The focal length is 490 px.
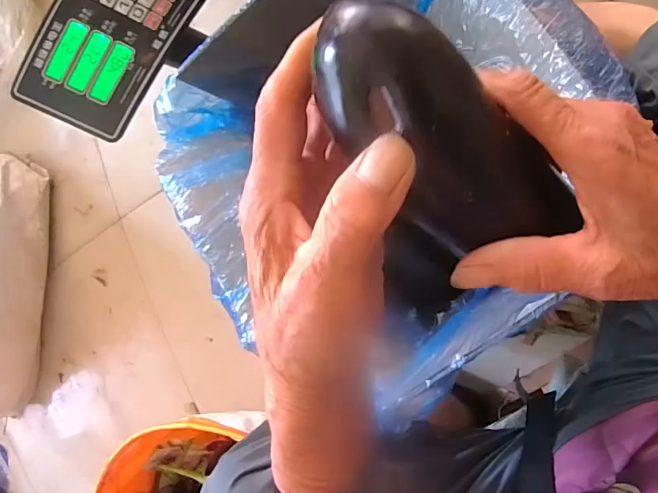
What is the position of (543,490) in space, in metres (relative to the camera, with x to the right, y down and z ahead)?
(0.171, 0.194, 0.326)

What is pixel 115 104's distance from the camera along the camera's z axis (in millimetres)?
495

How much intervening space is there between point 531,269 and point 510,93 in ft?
0.232

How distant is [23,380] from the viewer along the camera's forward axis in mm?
945

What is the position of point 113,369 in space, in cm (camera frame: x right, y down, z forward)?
(-46.5, 25.4, 94.3)

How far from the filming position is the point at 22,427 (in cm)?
111.8

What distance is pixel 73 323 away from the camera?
965 millimetres

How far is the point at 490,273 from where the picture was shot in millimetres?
182

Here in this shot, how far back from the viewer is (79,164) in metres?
0.937

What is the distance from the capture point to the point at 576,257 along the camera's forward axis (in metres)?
0.170

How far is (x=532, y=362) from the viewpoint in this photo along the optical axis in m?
0.637

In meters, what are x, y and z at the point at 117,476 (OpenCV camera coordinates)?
(-0.354, 0.365, 0.676)

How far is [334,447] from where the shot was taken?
0.730ft
